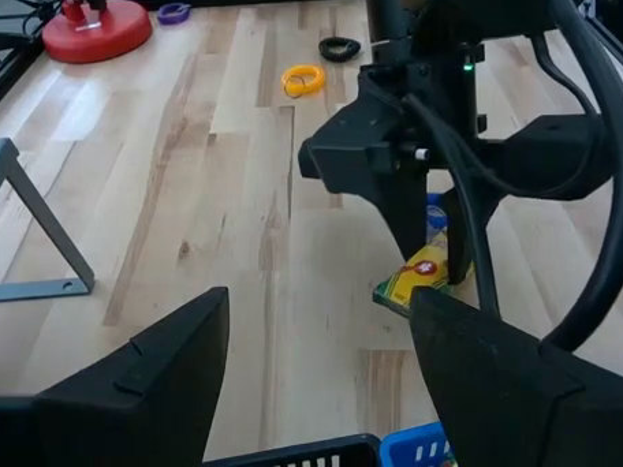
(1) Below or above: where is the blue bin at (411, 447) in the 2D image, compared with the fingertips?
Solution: Below.
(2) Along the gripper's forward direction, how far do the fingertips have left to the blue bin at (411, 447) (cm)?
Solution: 5cm.
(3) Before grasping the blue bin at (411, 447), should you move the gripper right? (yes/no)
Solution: Yes.
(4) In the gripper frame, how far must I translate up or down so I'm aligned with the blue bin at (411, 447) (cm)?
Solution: 10cm down.
